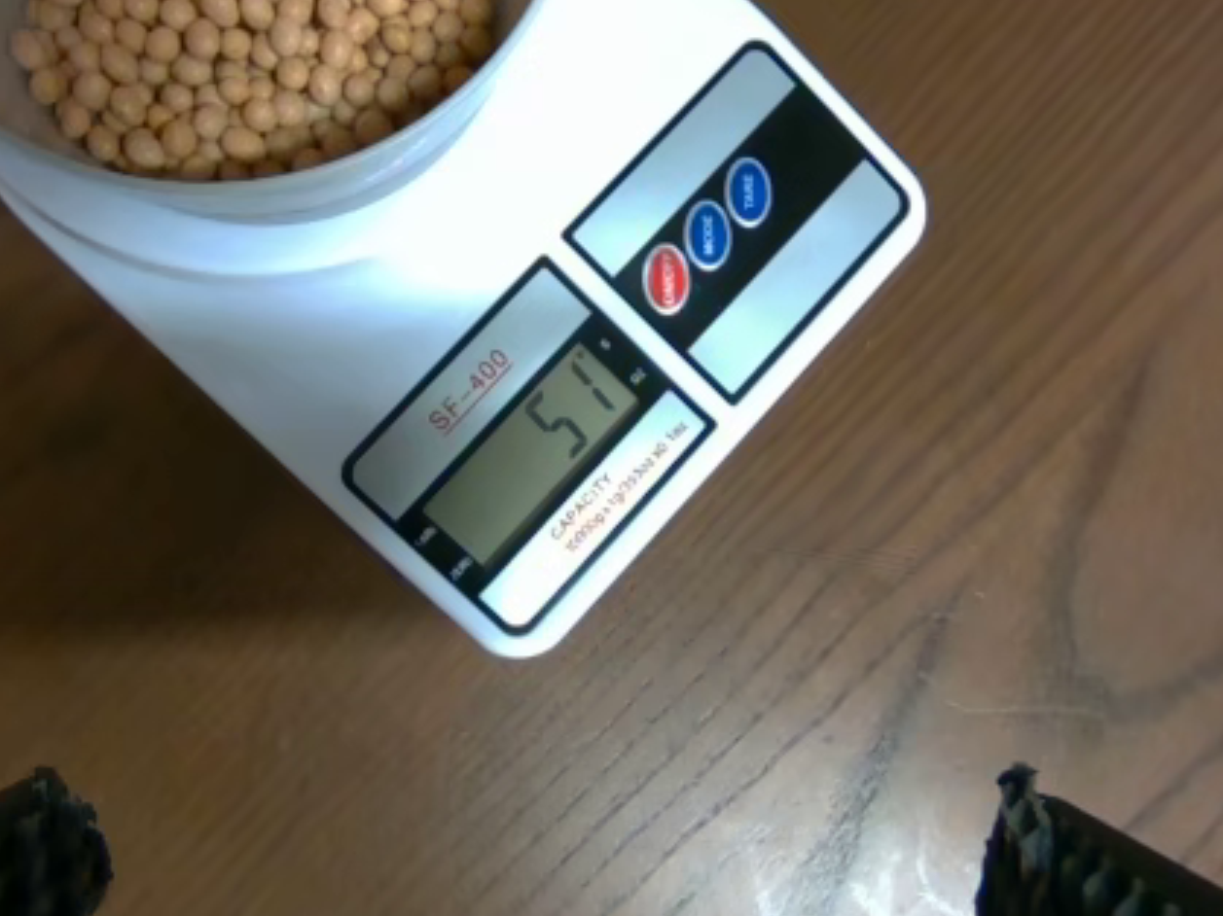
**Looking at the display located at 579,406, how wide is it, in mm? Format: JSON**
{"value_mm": 18}

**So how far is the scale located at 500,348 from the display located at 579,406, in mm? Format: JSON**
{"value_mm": 22}

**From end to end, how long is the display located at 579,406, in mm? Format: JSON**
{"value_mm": 51}

